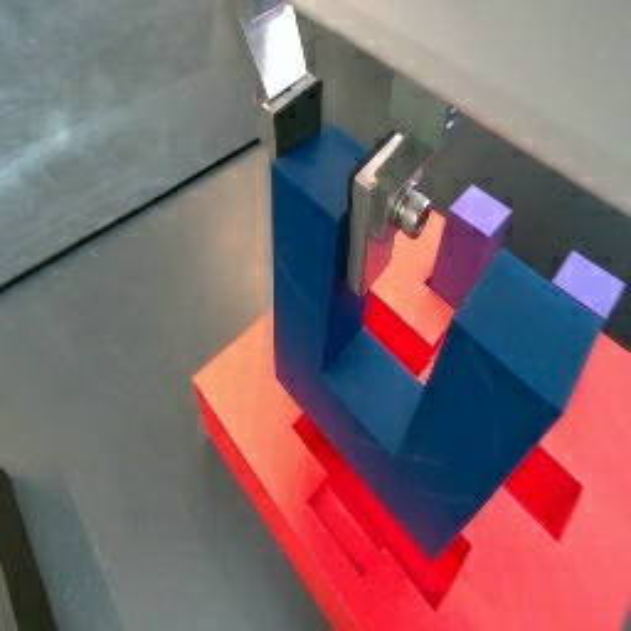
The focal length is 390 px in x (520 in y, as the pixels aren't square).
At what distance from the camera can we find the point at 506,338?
0.332 feet

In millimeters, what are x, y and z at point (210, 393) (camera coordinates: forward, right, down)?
(242, -62, 37)

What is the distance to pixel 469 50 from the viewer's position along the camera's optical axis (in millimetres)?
67

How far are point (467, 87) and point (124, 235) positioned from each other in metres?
0.40

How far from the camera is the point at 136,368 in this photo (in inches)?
12.41

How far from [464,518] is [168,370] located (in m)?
0.25

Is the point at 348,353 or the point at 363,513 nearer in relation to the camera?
the point at 348,353

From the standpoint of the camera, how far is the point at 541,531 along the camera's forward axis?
0.20 m

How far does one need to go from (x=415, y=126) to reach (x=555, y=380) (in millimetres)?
62

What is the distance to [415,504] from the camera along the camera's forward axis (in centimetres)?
15.6

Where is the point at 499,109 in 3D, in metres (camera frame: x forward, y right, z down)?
(0.067, 0.034, -0.027)

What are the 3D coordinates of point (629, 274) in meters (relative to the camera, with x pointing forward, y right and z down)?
(0.314, 0.265, -0.025)

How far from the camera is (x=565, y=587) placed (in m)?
0.19

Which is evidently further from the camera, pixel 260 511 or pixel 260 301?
pixel 260 301

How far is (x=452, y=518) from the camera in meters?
0.14

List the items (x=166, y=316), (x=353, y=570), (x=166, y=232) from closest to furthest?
(x=353, y=570) → (x=166, y=316) → (x=166, y=232)

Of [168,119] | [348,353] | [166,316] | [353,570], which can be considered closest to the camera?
[348,353]

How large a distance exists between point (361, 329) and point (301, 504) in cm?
8.2

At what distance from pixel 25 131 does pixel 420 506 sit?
0.43 metres

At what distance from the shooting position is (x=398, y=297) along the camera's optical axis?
28.7cm

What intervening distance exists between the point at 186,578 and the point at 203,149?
34.7 centimetres

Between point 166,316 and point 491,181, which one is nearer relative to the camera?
point 166,316

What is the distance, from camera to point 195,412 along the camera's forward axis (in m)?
0.30
